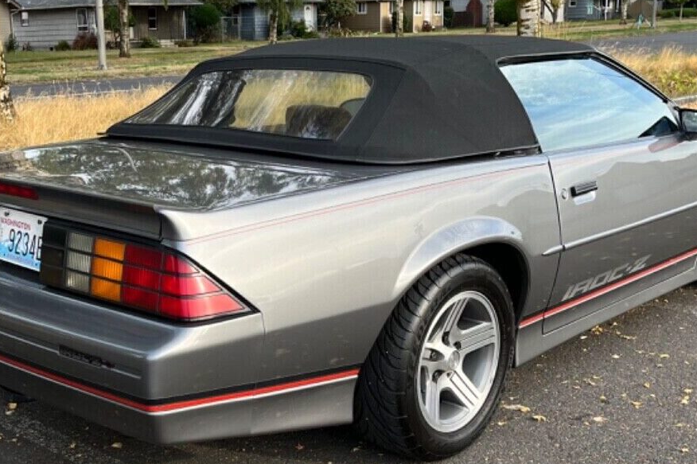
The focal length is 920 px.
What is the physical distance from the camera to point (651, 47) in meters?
28.9

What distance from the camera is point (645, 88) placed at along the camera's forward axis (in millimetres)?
4561

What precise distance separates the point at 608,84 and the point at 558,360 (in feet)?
4.34

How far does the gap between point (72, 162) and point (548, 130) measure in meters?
1.93

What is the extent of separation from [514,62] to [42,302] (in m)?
2.22

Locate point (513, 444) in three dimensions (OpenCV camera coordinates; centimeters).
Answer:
(63, 81, 348)

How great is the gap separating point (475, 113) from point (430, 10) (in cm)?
7318

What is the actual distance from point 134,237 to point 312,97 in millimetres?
1250

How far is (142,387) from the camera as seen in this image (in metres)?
2.55

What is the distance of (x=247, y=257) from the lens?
2676mm

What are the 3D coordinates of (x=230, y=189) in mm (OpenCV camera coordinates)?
(-381, -136, 2962)

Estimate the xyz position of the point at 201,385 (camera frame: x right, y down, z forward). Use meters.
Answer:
(-0.42, 0.44, 2.63)

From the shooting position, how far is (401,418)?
3106mm

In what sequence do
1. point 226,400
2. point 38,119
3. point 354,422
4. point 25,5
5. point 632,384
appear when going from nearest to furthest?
point 226,400 < point 354,422 < point 632,384 < point 38,119 < point 25,5

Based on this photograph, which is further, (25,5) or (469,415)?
(25,5)

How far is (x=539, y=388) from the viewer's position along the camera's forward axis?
13.2 ft

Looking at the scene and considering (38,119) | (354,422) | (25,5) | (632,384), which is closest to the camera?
(354,422)

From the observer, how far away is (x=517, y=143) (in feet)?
12.1

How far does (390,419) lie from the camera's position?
10.2 feet

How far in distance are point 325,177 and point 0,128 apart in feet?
22.0

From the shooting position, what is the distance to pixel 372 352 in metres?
3.09

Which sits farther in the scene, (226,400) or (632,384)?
(632,384)

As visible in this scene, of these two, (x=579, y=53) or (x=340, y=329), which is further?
(x=579, y=53)
